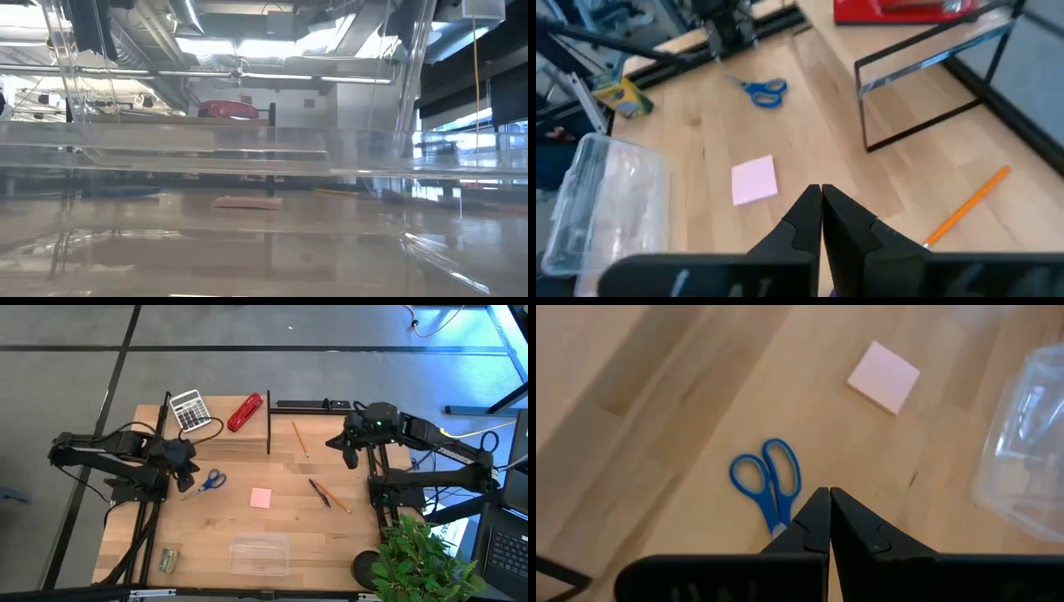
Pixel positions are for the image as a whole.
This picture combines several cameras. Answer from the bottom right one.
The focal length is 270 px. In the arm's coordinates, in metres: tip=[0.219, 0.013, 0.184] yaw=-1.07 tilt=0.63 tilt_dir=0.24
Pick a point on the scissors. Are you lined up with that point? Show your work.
Scissors: at (767, 488)
Spot straight below the gripper: (779, 517)
Gap right in the image ≈ -0.015 m
Gap up in the image ≈ 0.030 m
Image right, in the arm's axes = (cos(yaw), sin(yaw)) = (cos(-1.07), sin(-1.07)) = (0.480, -0.877)
Image up, in the arm's axes = (-sin(yaw), cos(yaw)) = (0.877, 0.480)
Move = gap right × image right + gap up × image up = -0.015 × (0.480, -0.877) + 0.030 × (0.877, 0.480) = (0.019, 0.028) m
Target = tip + move = (0.219, 0.013) + (0.019, 0.028) = (0.238, 0.041) m
Distance to move = √(0.019² + 0.028²) = 0.034 m
Lined up (within 0.02 m)? 0.034 ≥ 0.02, so no
